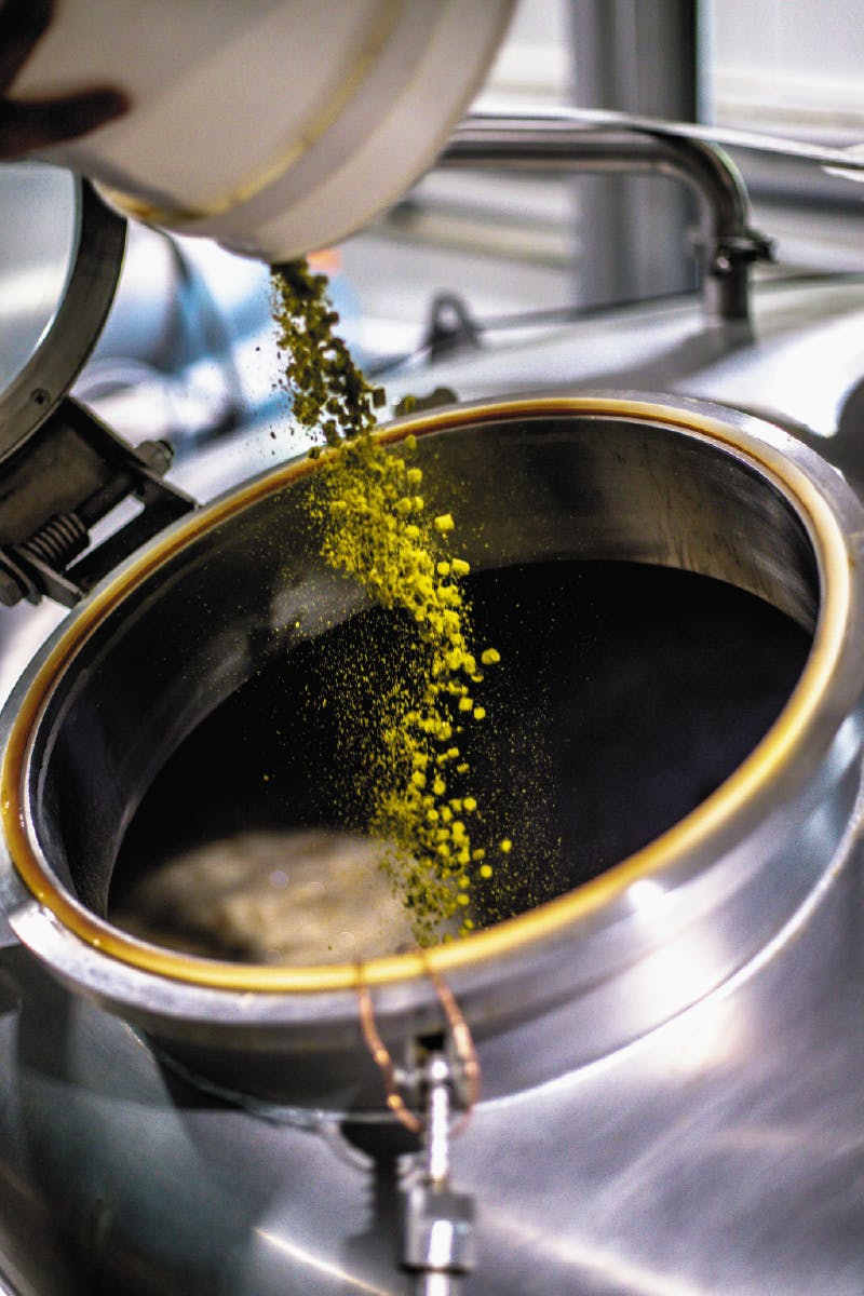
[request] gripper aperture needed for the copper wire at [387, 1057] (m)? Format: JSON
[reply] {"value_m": 0.041}
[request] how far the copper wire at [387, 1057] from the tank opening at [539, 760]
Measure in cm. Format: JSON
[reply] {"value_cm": 30.7}
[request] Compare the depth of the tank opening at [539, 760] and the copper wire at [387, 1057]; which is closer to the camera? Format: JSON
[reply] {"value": "copper wire"}
